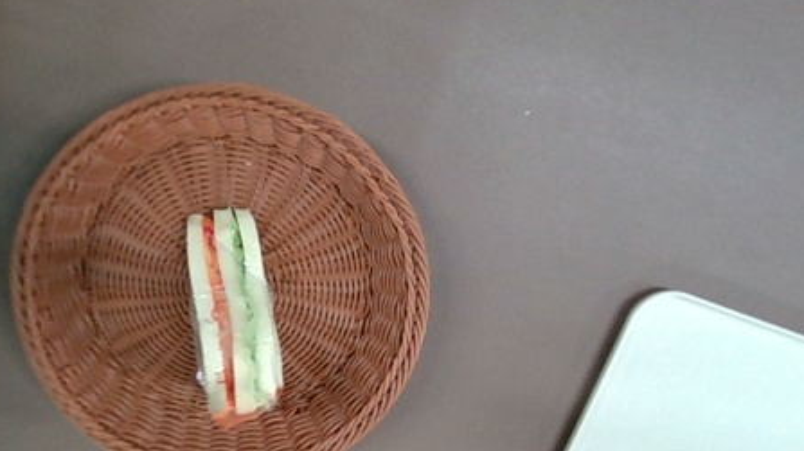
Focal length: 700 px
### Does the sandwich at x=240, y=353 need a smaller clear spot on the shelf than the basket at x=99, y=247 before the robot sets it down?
yes

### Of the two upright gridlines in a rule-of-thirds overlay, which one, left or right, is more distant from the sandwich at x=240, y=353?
right

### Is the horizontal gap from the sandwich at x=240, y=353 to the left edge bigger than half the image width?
no

